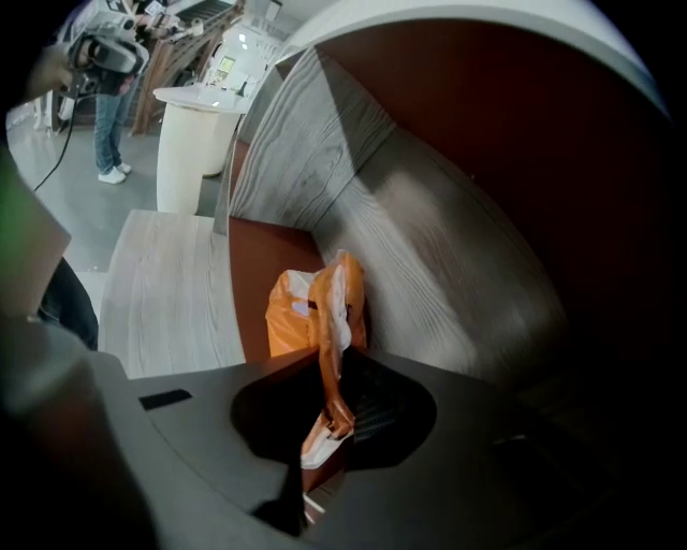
1. Which is further into the scene, the spot at pixel 207,165 or the spot at pixel 275,206?
spot at pixel 207,165
2. Does the camera see the spot at pixel 373,333 from a shorter distance than the spot at pixel 305,259? True or false?
True.
3. Tell me how far into the scene the spot at pixel 236,361 sits, measured from the camera. (in cm) Leave out the unit.
34.9
4. Along the viewing direction, how far away is the spot at pixel 272,203 (cm)? Leave out the unit.
19.8
5. Depth to the spot at pixel 414,281, please. (in cm) Leave out the unit.
15.5
6. Taking depth into account, what's the distance between the spot at pixel 414,281 and the spot at pixel 236,361 (cm)? Leave out the unit.
45.5
